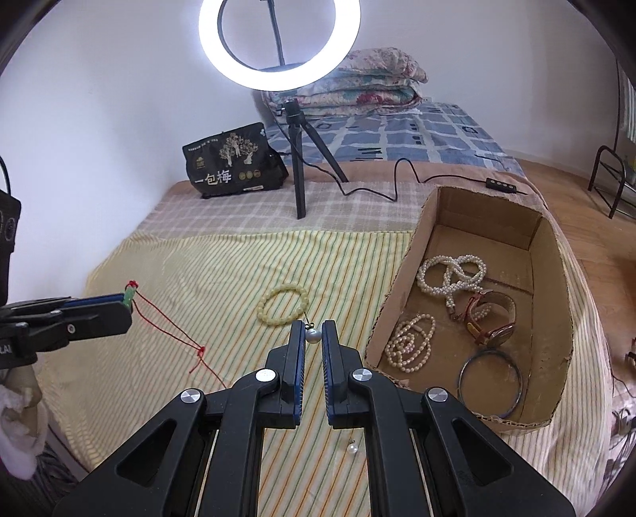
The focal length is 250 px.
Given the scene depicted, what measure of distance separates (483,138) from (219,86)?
1.009 metres

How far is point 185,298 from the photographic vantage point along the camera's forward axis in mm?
324

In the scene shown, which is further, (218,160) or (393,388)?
(218,160)

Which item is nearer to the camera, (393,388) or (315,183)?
(393,388)

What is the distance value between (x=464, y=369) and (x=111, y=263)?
26.98 inches

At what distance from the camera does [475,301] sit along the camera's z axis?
0.196m

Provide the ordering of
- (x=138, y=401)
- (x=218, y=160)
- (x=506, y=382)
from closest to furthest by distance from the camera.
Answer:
(x=506, y=382) < (x=138, y=401) < (x=218, y=160)

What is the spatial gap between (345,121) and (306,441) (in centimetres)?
102.2

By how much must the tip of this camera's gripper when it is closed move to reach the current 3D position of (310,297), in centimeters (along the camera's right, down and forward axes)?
(-0.4, 0.1, 15.3)

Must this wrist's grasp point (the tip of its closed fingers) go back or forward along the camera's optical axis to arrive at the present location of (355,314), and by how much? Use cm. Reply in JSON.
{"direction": "forward", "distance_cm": 12.2}

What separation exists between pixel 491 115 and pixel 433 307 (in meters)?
1.583

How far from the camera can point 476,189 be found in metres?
0.368

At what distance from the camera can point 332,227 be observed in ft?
1.197

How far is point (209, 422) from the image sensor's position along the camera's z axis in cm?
6.2

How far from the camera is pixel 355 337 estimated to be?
233 millimetres

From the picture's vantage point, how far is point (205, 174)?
511 millimetres

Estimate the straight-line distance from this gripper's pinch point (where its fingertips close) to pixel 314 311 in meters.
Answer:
0.138

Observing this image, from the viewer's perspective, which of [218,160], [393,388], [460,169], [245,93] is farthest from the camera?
[245,93]

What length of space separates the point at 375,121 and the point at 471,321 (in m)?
0.901

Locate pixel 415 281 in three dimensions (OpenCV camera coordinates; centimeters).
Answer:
(11.4, 1.9, 25.7)

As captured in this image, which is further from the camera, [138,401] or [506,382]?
[138,401]

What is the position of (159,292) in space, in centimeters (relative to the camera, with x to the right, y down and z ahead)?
(-25.1, 4.6, 34.2)

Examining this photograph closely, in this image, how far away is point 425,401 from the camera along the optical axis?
0.063 metres

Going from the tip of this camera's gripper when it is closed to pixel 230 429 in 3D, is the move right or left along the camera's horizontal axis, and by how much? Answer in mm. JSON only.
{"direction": "left", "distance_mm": 24}

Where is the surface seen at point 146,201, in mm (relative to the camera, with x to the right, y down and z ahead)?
(-485, -182, 575)

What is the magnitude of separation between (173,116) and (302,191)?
59.1cm

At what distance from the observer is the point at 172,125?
0.599 meters
